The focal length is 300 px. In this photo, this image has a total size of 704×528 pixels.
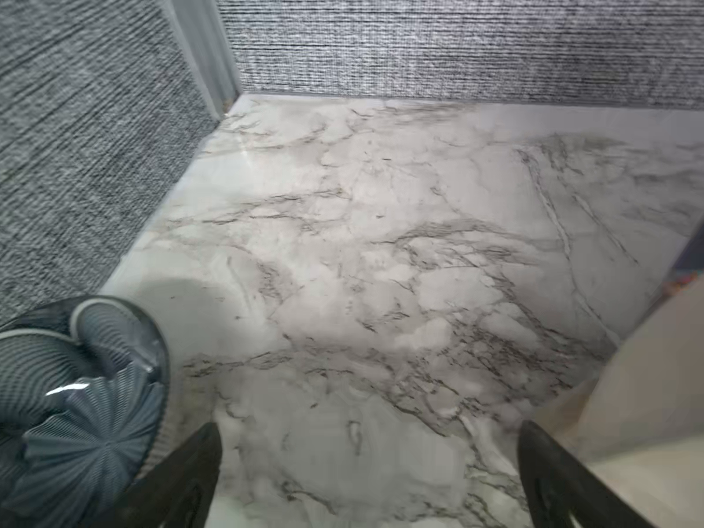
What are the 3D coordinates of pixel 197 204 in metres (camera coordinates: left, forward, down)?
(0.139, 0.272, -0.050)

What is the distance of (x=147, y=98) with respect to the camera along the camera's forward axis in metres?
0.32

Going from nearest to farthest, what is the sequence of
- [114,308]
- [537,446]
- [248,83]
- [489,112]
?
[537,446] → [114,308] → [489,112] → [248,83]

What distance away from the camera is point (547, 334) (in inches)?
7.37

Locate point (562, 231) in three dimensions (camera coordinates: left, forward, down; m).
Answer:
(-0.171, 0.233, -0.025)

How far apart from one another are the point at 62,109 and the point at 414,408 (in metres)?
0.34

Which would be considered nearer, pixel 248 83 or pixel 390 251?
pixel 390 251

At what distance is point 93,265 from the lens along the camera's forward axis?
0.918 feet

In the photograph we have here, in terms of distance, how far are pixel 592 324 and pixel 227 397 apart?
0.24m

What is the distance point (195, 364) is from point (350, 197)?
0.17 metres

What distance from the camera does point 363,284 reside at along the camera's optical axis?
21.6cm

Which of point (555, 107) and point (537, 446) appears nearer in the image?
point (537, 446)

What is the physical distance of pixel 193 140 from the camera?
0.39 meters

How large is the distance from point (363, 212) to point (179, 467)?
0.21 metres

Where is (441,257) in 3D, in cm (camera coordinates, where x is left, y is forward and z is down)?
(-7.0, 22.5, -0.5)

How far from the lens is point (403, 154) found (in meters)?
0.30

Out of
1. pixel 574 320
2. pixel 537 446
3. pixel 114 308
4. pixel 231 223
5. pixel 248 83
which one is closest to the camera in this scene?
pixel 537 446

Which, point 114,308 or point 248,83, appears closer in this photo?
point 114,308

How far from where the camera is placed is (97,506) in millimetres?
137

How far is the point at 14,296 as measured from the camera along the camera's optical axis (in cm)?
22.7

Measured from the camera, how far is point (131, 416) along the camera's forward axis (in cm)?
15.8

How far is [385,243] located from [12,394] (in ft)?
0.73

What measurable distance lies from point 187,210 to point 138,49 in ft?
0.57
